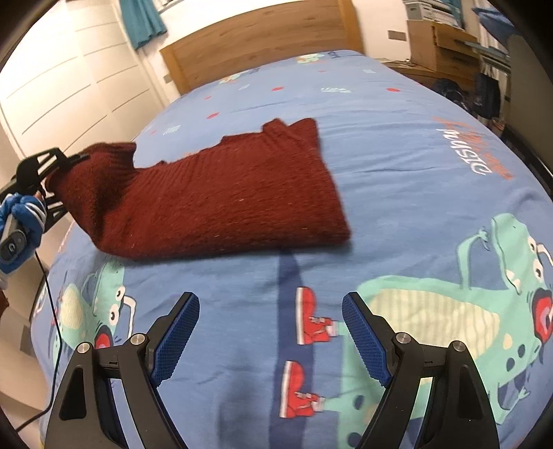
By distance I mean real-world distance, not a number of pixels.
Operator: dist the spot at <289, 260> to the spot at <165, 182>?
Robot: Around 23.5 cm.
Operator: Depth to the spot at <334, 160>, please.
Robot: Around 28.1 cm.
Operator: Is the spot at <96, 311> in excess of 47 cm from the lens? (yes/no)
Robot: No.
Operator: How far does the spot at <440, 256> sit from the spot at <334, 160>?
Robot: Around 19.2 cm.
Operator: Can you estimate how far the spot at <294, 194> is from the spot at <96, 311>?
Robot: Around 34.8 cm.
